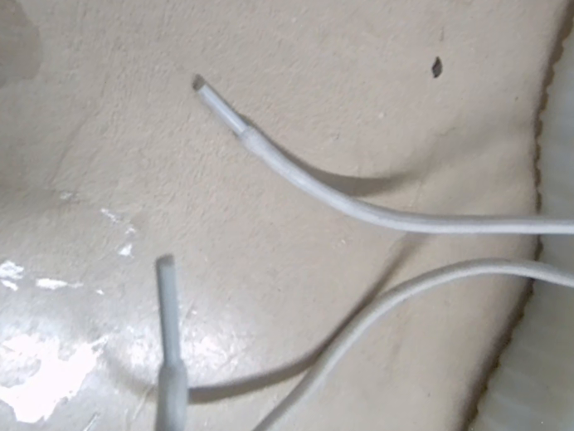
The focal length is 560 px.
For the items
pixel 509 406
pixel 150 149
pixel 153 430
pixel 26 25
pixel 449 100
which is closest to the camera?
pixel 26 25

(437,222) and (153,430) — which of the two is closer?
(153,430)

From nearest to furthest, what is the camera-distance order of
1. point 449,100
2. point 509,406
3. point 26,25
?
point 26,25, point 449,100, point 509,406

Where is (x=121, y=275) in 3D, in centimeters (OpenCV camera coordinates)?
(-4.5, 1.5, 14.3)

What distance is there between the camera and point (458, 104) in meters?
0.195

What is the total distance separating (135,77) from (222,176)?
0.036 meters

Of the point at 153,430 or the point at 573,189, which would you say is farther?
the point at 573,189

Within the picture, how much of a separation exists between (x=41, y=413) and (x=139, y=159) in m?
0.069

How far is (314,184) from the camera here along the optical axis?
17.0 cm

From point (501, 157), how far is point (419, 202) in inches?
1.50

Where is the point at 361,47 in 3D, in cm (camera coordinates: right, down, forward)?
(1.9, -4.5, 16.5)

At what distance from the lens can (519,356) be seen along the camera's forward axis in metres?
0.239

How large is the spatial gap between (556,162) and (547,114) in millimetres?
16

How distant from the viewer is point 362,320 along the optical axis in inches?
7.86

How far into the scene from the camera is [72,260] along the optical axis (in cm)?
13.3

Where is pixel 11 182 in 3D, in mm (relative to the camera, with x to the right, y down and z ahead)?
(-64, -7, 119)

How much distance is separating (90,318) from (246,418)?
0.218ft

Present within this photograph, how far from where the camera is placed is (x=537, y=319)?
238mm

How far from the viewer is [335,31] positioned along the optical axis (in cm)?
15.9

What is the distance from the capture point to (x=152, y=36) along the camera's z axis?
0.128 metres

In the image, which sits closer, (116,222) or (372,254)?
(116,222)

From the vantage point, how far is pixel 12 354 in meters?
0.132

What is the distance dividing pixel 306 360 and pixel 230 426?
0.031m
